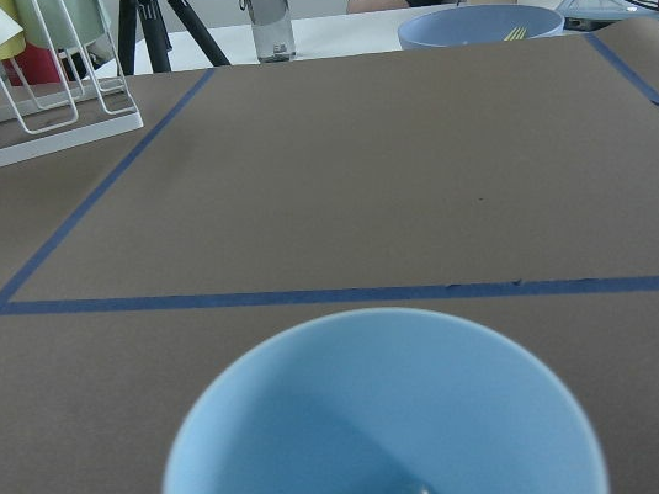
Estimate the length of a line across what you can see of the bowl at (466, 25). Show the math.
Actual size: about 19.9 cm
Opposite edges: (398, 32), (561, 15)
Apparent size = sqrt((561 - 398)^2 + (32 - 15)^2) = 164 px
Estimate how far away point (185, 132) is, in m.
0.485
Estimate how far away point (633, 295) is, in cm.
25.6
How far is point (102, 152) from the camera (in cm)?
47.1
